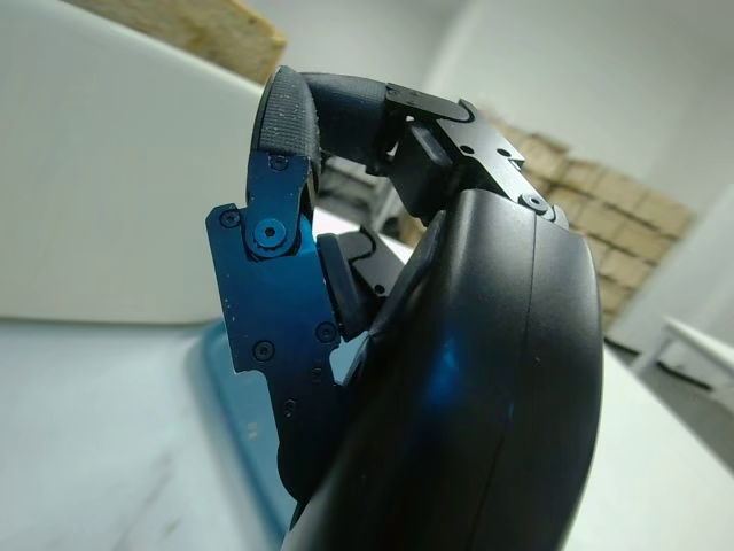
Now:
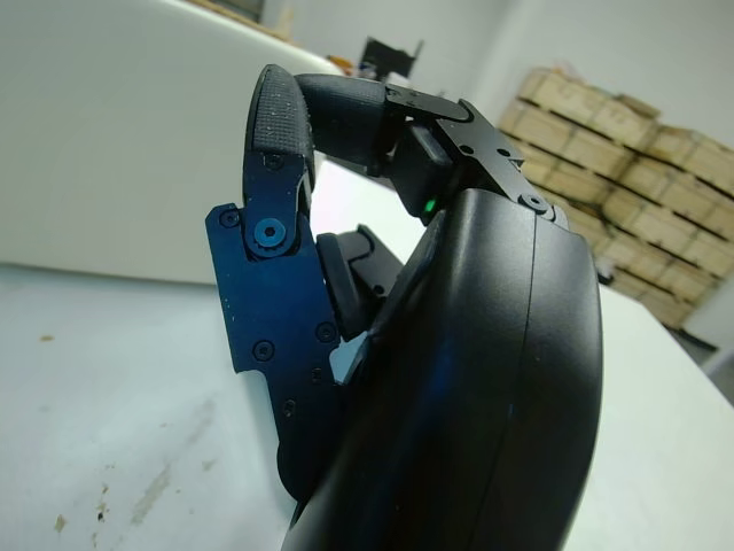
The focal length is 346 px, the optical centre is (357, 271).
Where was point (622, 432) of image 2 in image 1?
hidden
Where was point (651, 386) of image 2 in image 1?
hidden
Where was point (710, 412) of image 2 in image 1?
[641, 413]
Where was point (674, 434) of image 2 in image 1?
[613, 437]
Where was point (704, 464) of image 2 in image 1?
[643, 462]
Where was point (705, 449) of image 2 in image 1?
[642, 448]
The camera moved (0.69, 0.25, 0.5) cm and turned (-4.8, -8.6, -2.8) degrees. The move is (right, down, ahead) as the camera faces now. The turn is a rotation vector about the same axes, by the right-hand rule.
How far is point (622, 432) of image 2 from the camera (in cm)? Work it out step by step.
Same point in image 1: hidden, so can't triangulate
Depth ≈ 28.1 cm
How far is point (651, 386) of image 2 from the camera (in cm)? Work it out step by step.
Same point in image 1: hidden, so can't triangulate
Depth ≈ 35.4 cm
